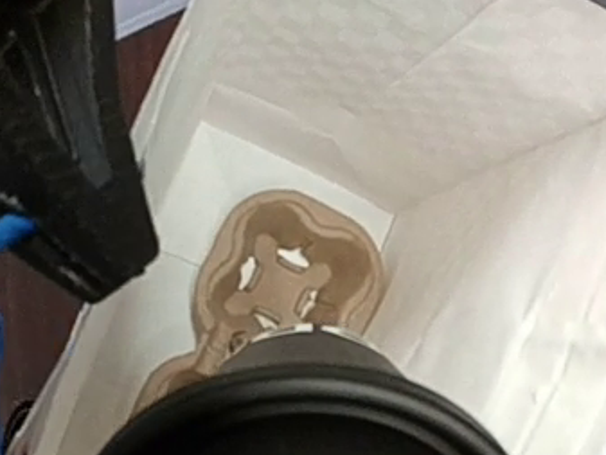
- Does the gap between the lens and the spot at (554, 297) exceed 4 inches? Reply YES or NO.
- YES
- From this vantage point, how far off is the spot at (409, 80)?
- about 10.1 inches
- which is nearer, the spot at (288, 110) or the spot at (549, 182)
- the spot at (549, 182)
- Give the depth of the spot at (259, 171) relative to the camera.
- about 15.8 inches
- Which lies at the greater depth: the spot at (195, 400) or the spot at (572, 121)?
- the spot at (572, 121)
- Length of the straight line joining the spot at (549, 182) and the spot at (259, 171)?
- about 8.3 inches
